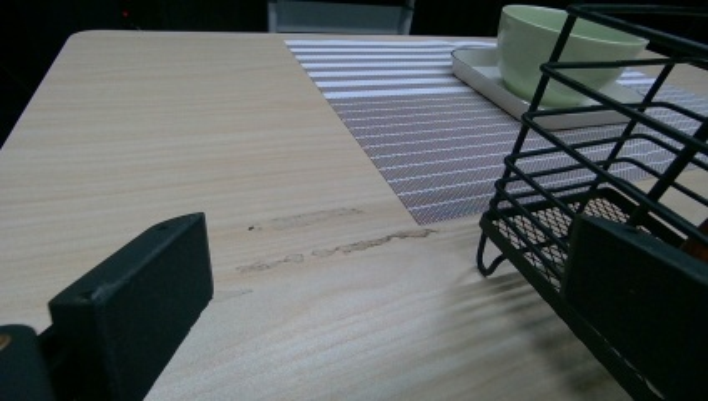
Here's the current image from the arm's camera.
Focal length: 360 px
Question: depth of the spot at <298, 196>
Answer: approx. 0.198 metres

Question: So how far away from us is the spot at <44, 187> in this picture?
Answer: approx. 0.181 metres

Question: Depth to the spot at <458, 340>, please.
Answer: approx. 0.142 metres

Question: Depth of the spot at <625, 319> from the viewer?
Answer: approx. 0.067 metres

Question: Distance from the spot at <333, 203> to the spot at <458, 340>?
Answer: approx. 0.093 metres

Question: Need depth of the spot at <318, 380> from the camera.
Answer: approx. 0.124 metres

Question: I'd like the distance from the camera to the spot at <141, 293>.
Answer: approx. 0.061 metres

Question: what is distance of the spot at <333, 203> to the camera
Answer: approx. 0.197 metres

